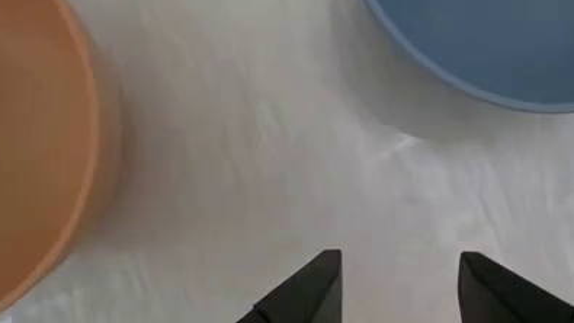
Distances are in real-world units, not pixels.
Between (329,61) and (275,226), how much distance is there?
85mm

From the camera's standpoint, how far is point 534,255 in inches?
8.74

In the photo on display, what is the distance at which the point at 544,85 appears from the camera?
17.2cm

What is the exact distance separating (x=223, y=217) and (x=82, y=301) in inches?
3.11

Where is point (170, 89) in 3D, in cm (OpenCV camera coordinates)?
(-5.5, -3.4, 24.0)

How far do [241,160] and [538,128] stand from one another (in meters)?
0.15

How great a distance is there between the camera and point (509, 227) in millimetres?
224

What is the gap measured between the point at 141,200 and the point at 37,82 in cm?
7.2

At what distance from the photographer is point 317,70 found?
0.24 metres

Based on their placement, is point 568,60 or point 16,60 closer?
point 568,60

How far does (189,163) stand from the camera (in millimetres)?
238

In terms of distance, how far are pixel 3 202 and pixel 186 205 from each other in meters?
0.08

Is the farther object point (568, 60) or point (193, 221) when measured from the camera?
point (193, 221)

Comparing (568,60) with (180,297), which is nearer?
(568,60)

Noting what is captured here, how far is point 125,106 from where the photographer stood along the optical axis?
24.1 centimetres

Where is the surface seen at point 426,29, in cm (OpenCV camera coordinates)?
(6.3, -6.0, 21.1)

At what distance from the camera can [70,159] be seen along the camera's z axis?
234mm

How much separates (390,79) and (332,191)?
6.3cm

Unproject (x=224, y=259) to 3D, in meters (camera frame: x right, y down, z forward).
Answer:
(-0.030, 0.048, 0.234)

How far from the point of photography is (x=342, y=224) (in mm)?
230

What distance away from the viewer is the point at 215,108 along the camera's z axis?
0.24 m
